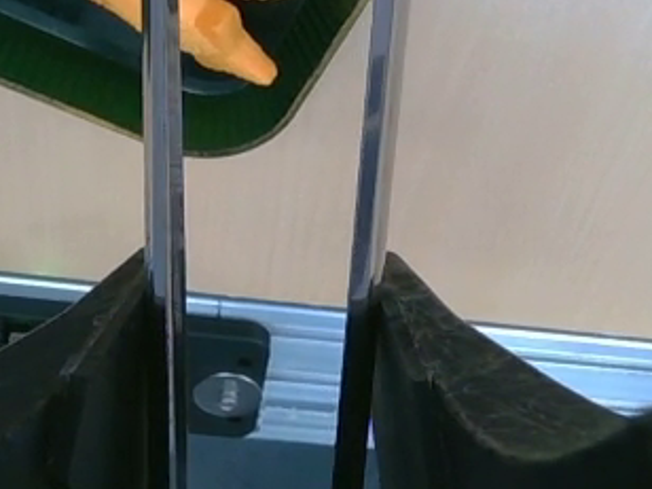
**Can you tell if point (49, 341) is more than 20 centimeters away from the camera?**
no

**What distance separates point (272, 41) from the camera? Tell me briefly.**
Measured from the camera, point (272, 41) is 24.4 centimeters away.

**How far from point (49, 341) is point (581, 293)? Tell me briefly.**
Point (49, 341) lies at a distance from point (581, 293) of about 26.8 centimeters.

**Can you tell me which is farther away, point (650, 274) or point (511, 77)? Tell me briefly.**
Measured from the camera, the farther of point (650, 274) and point (511, 77) is point (650, 274).

**What's the camera depth reading for point (339, 265)? Tell me briefly.**
The distance between the lens and point (339, 265) is 32.0 centimeters.

**At what distance from the camera does point (581, 293) appear? Tell me briefly.**
Point (581, 293) appears at a camera distance of 33.3 centimeters.

**Work out how far point (43, 214) is from the camera's viewpoint. Tell me briefly.**
From the viewpoint of this photo, point (43, 214) is 30.0 centimeters away.

**Please determine how far apart point (272, 41) and point (650, 274) are. Tell me briefly.**
The straight-line distance between point (272, 41) and point (650, 274) is 17.9 centimeters.

